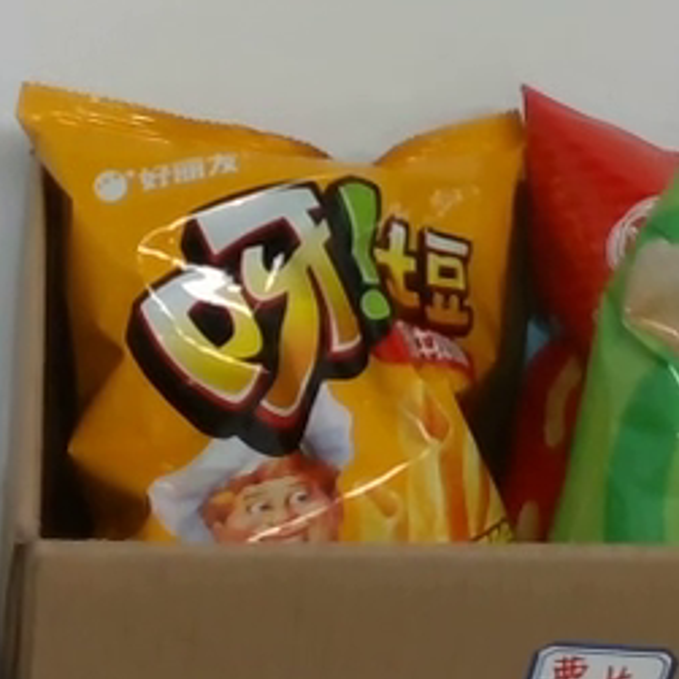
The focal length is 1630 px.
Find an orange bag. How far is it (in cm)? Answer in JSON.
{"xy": [290, 309], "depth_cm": 50.7}
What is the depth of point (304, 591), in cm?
39.1
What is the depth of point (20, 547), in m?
0.379
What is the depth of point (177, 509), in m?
0.481
